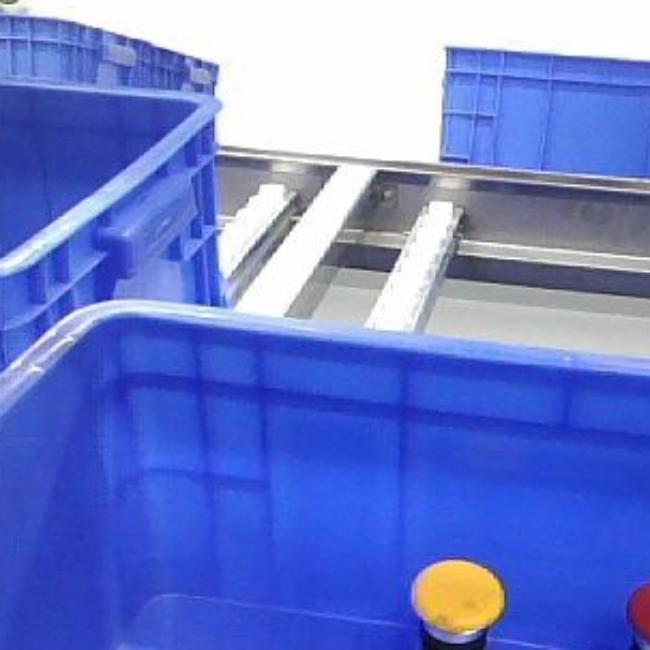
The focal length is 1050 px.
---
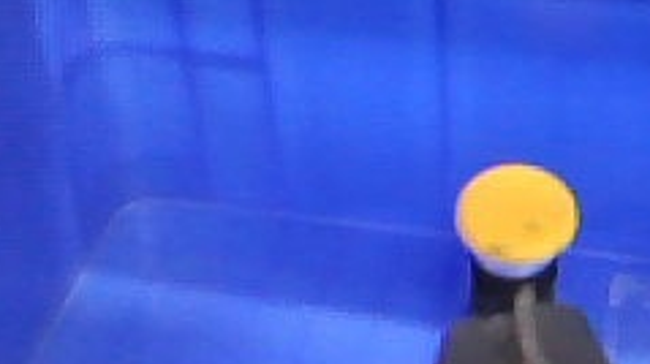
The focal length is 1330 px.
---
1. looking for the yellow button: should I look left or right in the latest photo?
right
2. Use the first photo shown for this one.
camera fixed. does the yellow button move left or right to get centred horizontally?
left
